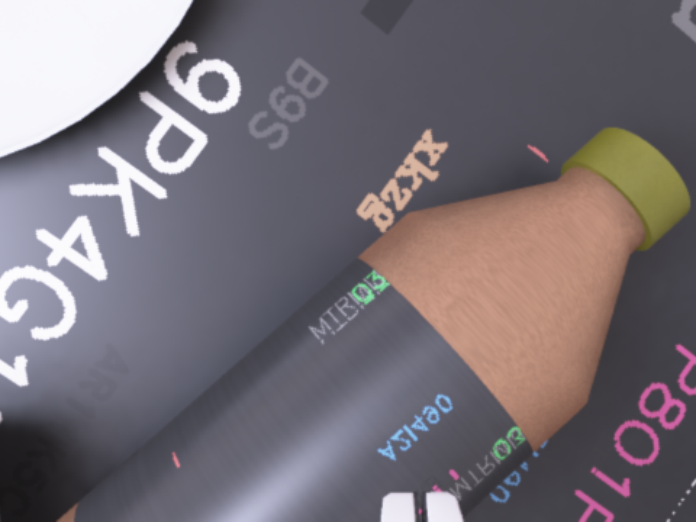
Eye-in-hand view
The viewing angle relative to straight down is 9°.
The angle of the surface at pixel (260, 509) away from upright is 70°.
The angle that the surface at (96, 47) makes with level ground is 22°.
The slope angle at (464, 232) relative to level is 56°.
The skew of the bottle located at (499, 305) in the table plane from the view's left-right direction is 41°.
